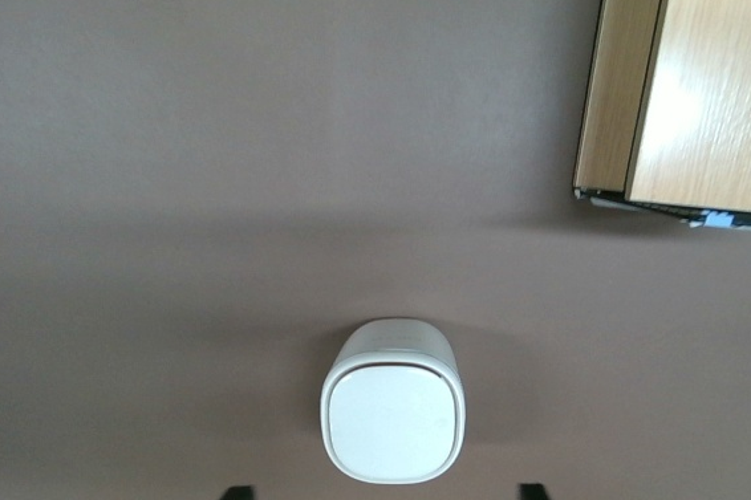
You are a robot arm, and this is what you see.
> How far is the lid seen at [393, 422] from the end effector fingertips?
32.1 cm.
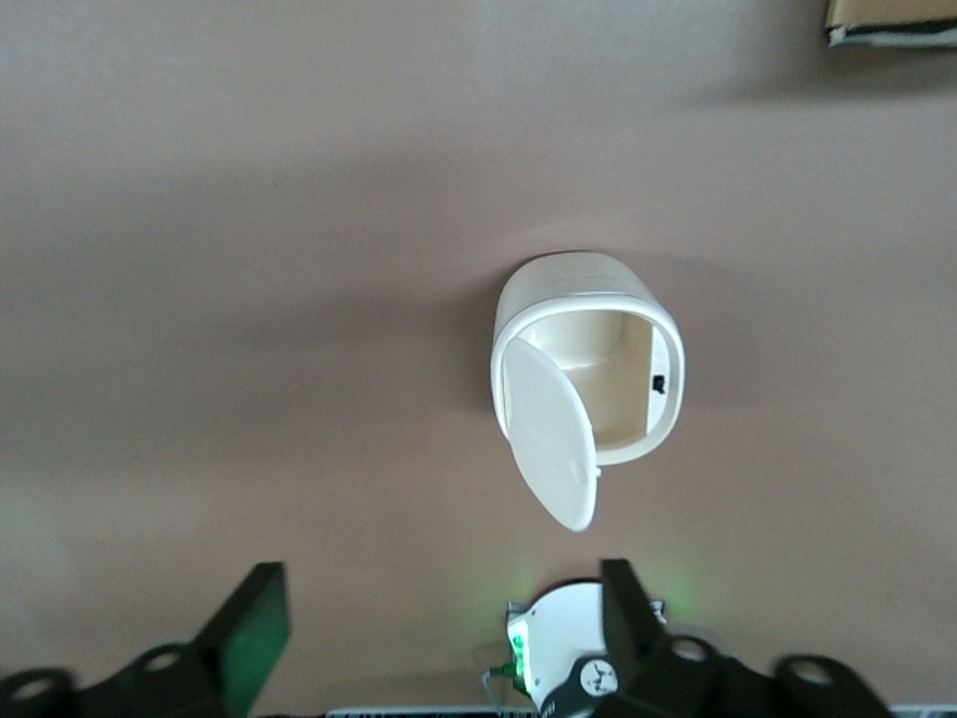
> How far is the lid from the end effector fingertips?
22.1 cm.
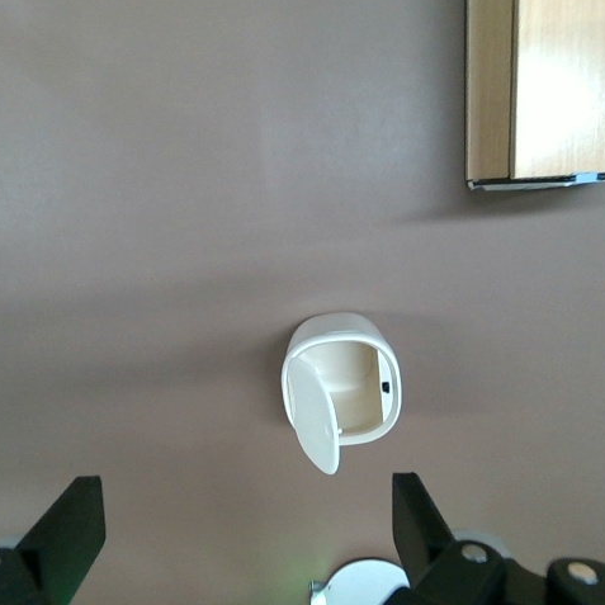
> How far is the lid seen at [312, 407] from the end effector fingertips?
38.9 cm.
